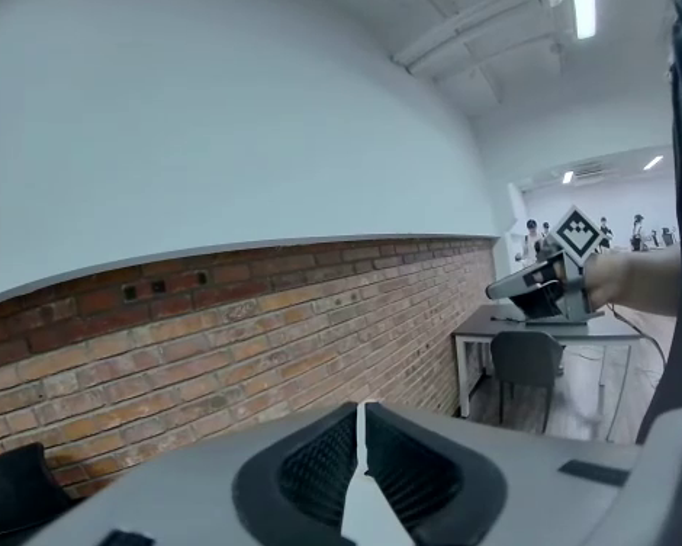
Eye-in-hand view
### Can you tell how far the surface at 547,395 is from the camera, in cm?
98.4

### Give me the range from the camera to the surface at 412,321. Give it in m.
1.152

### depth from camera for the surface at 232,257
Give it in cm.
63.3

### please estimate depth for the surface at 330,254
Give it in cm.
86.4

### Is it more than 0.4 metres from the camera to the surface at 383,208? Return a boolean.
true

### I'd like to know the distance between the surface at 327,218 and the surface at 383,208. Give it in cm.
30.5

